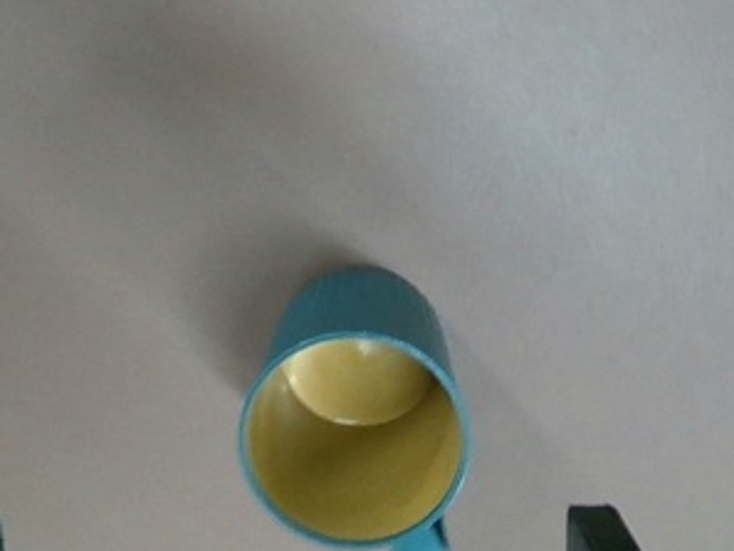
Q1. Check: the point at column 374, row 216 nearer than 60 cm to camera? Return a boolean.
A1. true

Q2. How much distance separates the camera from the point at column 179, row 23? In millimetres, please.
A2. 386 mm

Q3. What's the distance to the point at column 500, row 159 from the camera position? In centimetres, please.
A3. 39.7 cm

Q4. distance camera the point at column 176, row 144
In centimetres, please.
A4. 40.0 cm

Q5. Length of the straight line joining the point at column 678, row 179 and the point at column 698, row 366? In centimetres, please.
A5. 8.3 cm

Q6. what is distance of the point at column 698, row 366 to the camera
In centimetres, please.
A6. 41.9 cm

